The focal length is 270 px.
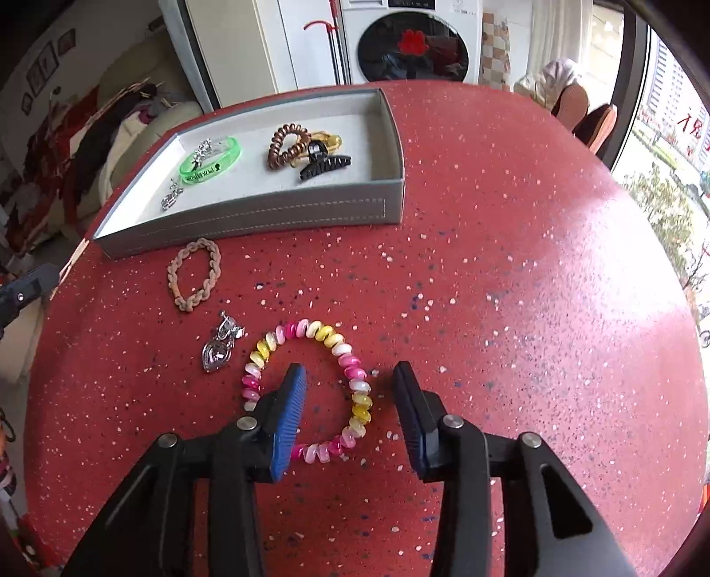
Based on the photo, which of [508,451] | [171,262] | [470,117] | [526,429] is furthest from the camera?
[470,117]

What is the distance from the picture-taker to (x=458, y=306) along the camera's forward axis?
0.142 m

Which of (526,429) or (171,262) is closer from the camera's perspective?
(526,429)

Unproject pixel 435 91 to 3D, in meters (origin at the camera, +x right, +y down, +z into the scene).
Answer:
(0.140, -0.336, 0.321)

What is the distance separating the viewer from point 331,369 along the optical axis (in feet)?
0.436

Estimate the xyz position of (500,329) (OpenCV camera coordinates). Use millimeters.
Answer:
(83, 15, 132)

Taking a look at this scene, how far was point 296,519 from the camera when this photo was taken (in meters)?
0.097

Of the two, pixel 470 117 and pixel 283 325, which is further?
pixel 470 117

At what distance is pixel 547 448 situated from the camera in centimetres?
5.6

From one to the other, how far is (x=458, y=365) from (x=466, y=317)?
0.091 feet

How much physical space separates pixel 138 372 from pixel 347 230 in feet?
0.577

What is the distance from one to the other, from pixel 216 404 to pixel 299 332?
0.062 meters

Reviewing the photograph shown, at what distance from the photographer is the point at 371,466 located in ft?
0.353

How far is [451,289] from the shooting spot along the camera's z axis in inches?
5.81

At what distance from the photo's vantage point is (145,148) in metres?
0.646

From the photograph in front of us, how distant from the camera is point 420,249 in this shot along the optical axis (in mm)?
163

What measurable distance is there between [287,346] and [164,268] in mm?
135
